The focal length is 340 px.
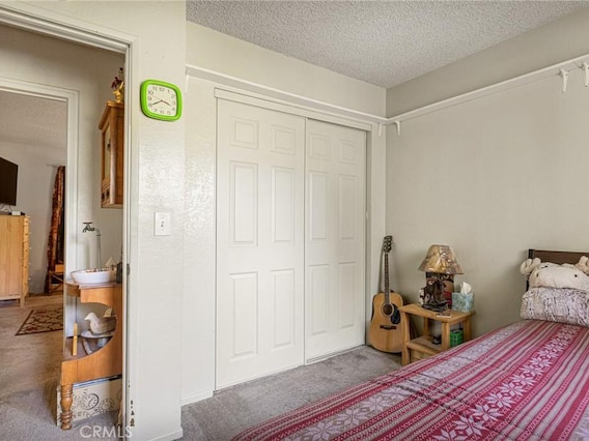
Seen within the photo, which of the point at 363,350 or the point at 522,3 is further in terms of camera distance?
the point at 363,350

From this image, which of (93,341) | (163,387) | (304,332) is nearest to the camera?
(163,387)

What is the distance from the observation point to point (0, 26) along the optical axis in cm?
232

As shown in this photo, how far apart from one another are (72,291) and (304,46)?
2.27 meters

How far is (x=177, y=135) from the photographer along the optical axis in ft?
6.20

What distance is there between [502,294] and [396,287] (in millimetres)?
970

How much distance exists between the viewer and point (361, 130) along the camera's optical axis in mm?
3285

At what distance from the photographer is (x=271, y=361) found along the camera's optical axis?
8.83ft

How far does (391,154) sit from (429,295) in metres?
1.40

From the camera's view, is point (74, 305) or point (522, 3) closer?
point (522, 3)

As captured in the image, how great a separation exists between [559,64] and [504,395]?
2081 mm

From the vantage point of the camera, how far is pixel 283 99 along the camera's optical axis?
8.93 ft

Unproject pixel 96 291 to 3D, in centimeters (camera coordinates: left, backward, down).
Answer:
(110, -196, 40)

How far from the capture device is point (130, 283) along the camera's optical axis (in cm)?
175

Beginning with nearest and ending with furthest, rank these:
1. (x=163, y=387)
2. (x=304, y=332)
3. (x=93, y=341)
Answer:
1. (x=163, y=387)
2. (x=93, y=341)
3. (x=304, y=332)

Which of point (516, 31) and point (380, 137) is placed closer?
point (516, 31)

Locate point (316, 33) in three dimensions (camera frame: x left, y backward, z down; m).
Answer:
(-0.16, -2.39, -1.31)

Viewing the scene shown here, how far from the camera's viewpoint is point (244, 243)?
2.58 meters

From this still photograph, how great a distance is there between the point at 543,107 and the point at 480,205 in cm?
77

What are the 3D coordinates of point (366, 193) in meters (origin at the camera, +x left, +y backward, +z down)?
(-0.70, -3.29, -0.27)

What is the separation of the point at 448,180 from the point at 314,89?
1350 millimetres

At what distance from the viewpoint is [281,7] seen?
83.3 inches

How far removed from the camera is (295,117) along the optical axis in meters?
2.84
